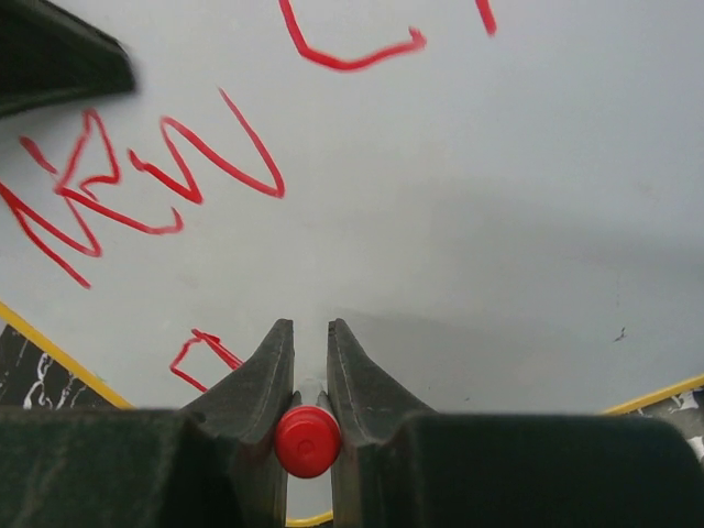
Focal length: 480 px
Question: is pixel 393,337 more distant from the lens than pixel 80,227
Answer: yes

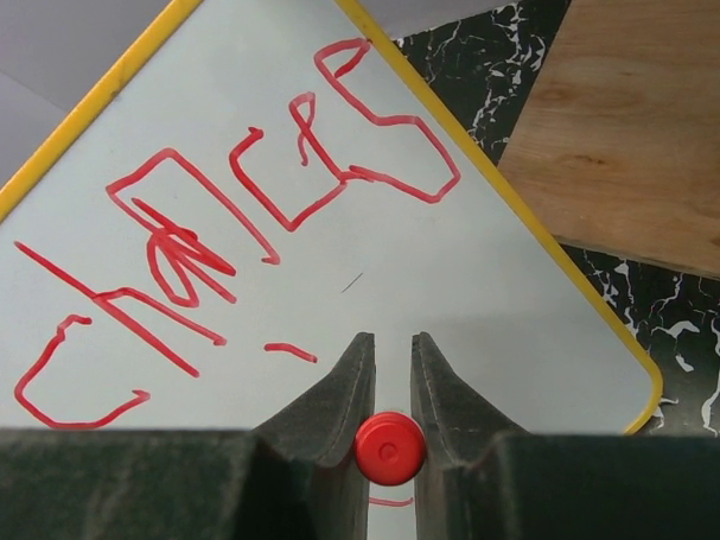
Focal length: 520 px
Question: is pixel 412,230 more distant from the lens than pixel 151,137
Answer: yes

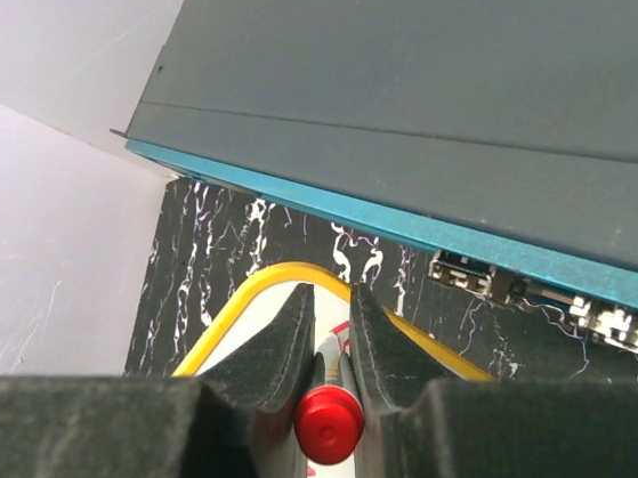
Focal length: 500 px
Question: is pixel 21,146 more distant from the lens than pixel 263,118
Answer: yes

